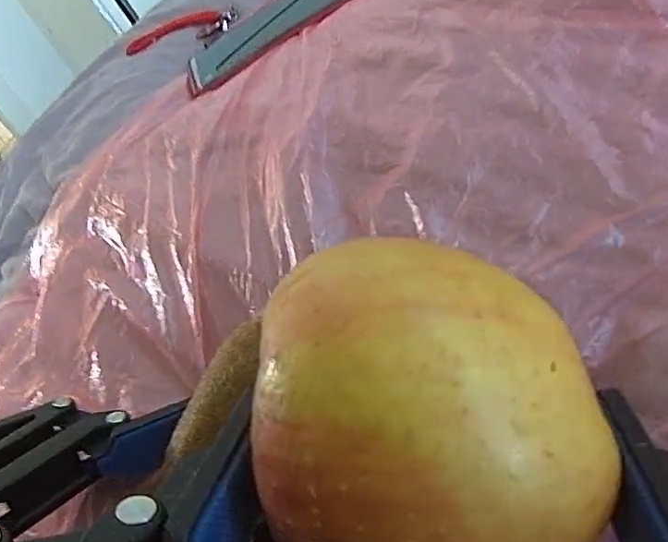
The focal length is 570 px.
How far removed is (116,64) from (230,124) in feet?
0.870

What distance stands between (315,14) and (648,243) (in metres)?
0.281

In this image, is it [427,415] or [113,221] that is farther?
[113,221]

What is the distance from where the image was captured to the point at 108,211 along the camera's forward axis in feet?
0.941

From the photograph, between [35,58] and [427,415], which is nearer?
[427,415]

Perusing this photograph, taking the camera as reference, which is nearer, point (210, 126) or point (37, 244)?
point (210, 126)

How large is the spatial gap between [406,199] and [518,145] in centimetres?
4.2

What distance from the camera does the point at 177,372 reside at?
0.206m

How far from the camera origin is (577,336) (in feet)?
0.448

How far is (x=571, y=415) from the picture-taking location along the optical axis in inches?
3.29

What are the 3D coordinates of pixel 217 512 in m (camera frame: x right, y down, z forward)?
(-0.020, 0.039, 0.085)

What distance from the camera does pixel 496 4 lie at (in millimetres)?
223

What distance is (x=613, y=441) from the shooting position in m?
0.090

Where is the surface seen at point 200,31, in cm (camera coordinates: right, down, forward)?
(-11.3, -18.9, 42.3)

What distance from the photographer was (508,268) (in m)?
0.158

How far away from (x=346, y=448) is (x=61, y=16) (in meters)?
1.142

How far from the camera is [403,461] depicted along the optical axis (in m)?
0.079

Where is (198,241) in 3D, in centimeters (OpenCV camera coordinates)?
(-5.6, -1.2, 23.1)

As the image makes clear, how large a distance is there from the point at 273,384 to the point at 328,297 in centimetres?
1.7

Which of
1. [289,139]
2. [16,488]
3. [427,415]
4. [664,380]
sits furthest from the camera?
[289,139]

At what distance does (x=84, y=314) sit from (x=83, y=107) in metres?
0.254

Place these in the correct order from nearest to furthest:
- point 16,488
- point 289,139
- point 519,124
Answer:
point 16,488 < point 519,124 < point 289,139

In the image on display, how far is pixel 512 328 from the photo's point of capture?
88 mm
